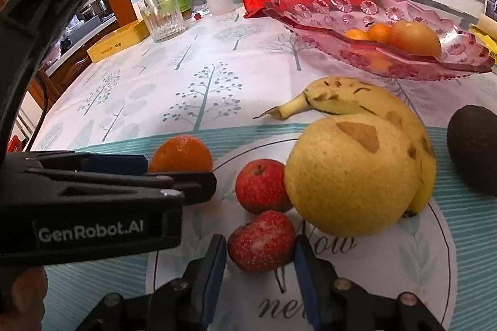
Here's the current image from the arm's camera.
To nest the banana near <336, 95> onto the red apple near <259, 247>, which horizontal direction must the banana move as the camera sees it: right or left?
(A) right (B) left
(B) left
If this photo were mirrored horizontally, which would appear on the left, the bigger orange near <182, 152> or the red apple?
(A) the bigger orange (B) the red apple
(B) the red apple
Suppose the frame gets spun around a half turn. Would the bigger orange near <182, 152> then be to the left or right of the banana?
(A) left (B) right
(B) right
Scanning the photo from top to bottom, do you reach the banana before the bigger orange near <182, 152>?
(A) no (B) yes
(B) yes
